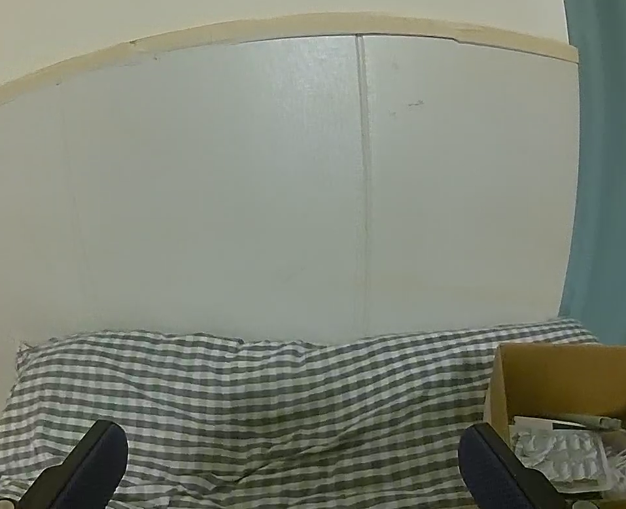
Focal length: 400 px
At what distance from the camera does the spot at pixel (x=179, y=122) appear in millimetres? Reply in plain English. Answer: The spot at pixel (x=179, y=122) sits about 446 millimetres away.
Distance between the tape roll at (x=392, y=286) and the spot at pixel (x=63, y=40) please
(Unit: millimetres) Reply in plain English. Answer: The camera can't see the tape roll from here.
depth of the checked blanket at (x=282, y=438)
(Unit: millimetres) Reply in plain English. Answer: It's roughly 405 millimetres from the lens.
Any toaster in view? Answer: No
